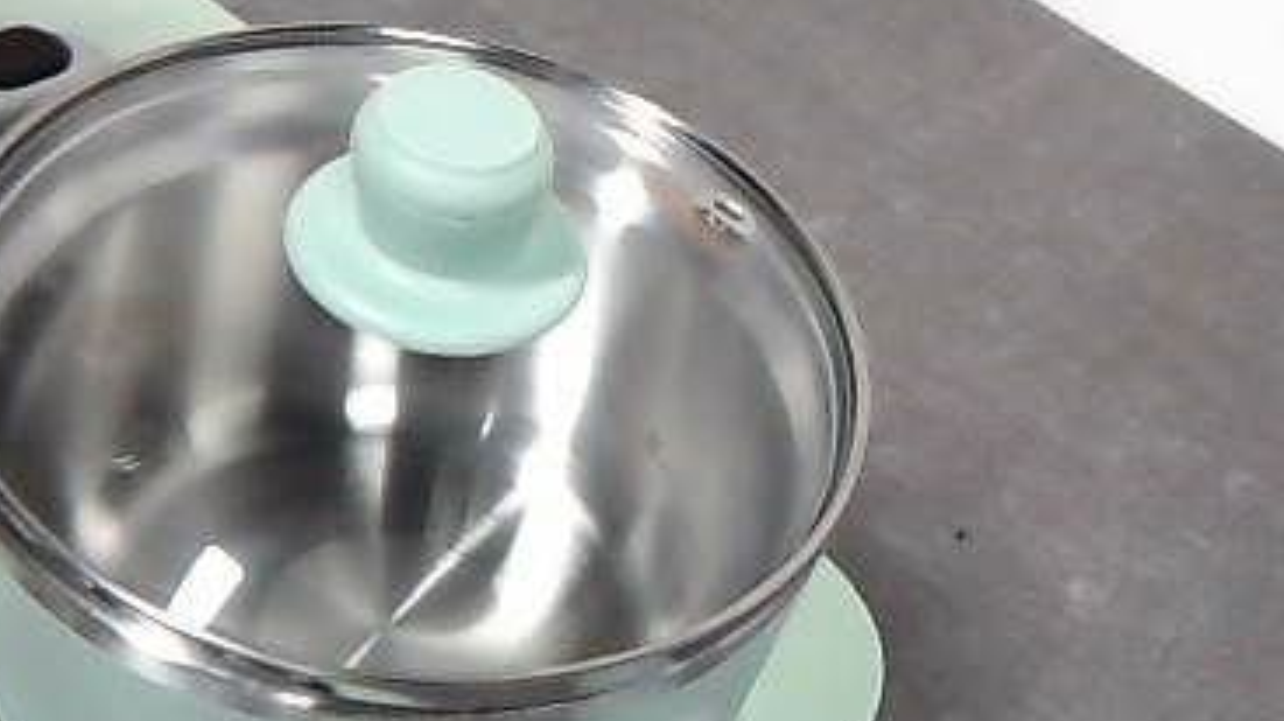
Q1. Does the lid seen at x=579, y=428 need a smaller clear spot on the shelf than the mint-green knob before the robot sets it down?
A1. No

Q2. After spinning the image half a turn, is the mint-green knob on the right-hand side?
A2. Yes

Q3. Suppose the mint-green knob and a cup placed at the exact middle of the image trade positions. Which way does the cup travel, right or left?
A3. Left

Q4. When sorting by increasing size, is it an error if the lid comes later than the mint-green knob?
A4. No

